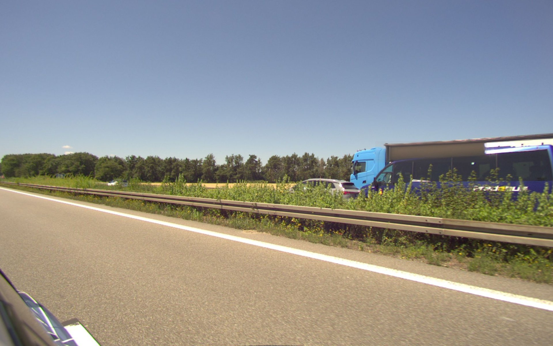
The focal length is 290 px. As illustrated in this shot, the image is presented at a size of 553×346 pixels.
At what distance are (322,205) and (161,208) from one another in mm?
7433

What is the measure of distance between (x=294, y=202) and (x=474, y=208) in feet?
12.8

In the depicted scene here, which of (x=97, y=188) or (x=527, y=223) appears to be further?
(x=97, y=188)

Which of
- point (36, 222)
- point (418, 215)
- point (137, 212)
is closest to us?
point (418, 215)

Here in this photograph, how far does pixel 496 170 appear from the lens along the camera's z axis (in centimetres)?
553

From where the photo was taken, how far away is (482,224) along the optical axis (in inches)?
186

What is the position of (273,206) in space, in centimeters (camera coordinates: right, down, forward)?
(3, 91, 778)

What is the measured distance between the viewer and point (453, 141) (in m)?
16.1

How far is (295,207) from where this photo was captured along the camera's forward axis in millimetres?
7243

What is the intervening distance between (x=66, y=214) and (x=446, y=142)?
19069mm

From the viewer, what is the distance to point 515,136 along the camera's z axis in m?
14.3

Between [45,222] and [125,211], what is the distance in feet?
10.1

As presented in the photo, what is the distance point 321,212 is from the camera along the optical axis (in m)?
6.82

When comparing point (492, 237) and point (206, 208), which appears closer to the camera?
point (492, 237)

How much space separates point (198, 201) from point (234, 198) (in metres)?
1.78

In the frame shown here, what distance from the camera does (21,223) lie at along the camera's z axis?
9.32 m

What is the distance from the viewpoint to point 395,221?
18.7 ft

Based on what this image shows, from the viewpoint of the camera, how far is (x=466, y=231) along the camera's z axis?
193 inches

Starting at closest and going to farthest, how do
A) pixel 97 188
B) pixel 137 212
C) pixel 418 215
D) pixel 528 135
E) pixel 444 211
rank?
1. pixel 418 215
2. pixel 444 211
3. pixel 137 212
4. pixel 528 135
5. pixel 97 188

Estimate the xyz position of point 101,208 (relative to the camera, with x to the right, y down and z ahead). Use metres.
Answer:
(-7.92, 1.66, 13.35)

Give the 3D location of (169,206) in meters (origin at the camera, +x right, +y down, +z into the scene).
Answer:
(-4.39, 1.44, 12.27)

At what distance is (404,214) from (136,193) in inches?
463
